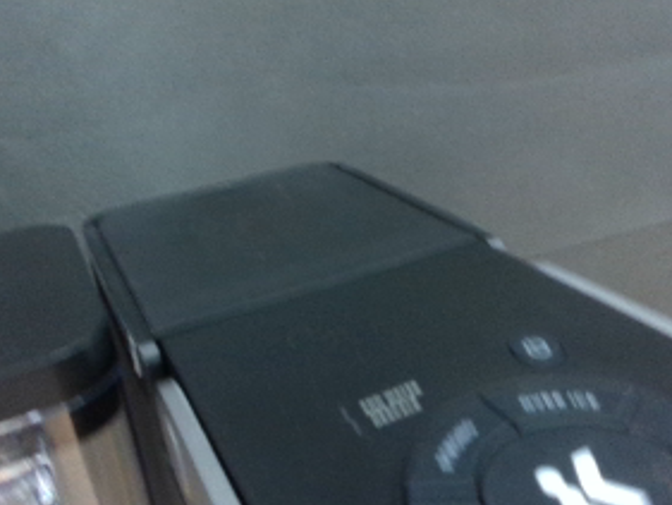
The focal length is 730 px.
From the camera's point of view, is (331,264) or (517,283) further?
(331,264)

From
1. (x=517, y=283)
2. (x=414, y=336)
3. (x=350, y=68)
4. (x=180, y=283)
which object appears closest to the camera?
(x=414, y=336)

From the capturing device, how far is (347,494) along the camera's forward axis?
13.9cm

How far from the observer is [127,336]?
0.210 metres

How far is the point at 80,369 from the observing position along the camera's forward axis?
204 mm

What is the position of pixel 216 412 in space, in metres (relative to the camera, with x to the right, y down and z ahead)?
(-0.027, 0.037, 0.167)

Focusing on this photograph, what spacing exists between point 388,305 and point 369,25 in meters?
0.263

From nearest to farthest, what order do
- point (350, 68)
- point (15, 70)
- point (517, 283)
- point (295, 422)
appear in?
1. point (295, 422)
2. point (517, 283)
3. point (15, 70)
4. point (350, 68)

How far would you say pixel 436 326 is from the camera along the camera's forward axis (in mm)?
190

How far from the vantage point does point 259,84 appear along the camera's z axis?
0.427 m

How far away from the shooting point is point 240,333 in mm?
199

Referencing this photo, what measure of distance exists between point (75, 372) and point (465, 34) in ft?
1.040

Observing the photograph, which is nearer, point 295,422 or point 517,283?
point 295,422

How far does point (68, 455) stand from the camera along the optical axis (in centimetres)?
20.9

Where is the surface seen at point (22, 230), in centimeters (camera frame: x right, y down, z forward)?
(-12.6, -0.9, 29.5)

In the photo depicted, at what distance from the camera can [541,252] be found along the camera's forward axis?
0.513 m

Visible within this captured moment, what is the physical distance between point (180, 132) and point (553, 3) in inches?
9.21

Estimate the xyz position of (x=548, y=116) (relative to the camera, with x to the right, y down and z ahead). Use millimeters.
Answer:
(136, -87, 471)

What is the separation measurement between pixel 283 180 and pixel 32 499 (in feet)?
0.555

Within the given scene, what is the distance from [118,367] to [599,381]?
0.441ft

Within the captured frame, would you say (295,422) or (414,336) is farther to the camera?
(414,336)

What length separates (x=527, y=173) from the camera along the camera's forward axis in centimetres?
48.4
